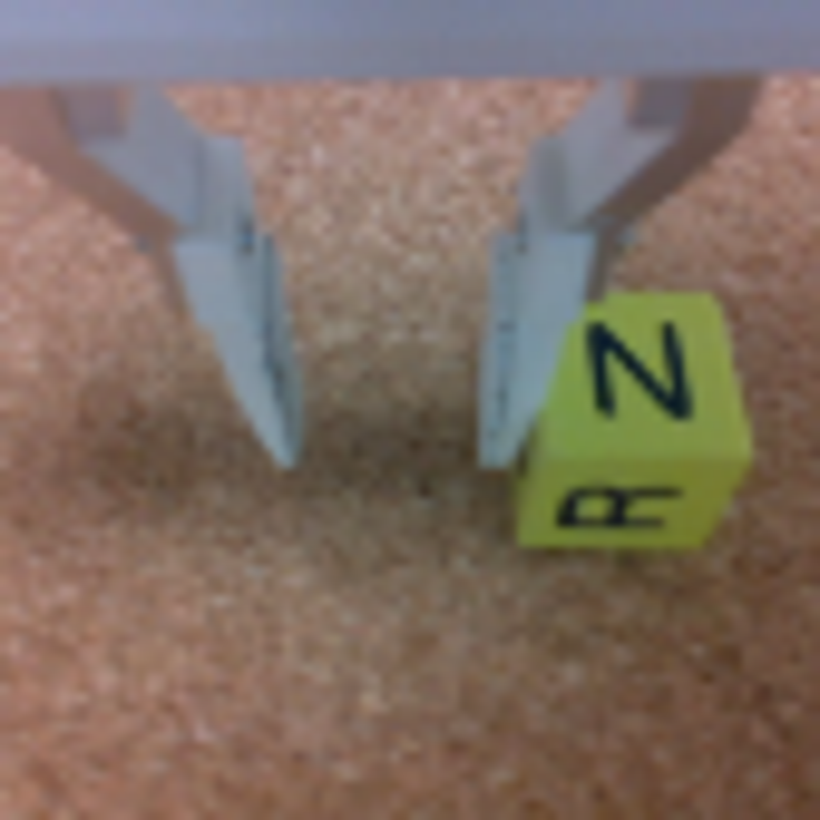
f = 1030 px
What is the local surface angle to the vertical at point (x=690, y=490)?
About 1 degree.
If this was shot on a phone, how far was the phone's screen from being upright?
About 56 degrees.
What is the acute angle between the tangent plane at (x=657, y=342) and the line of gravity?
About 87 degrees.
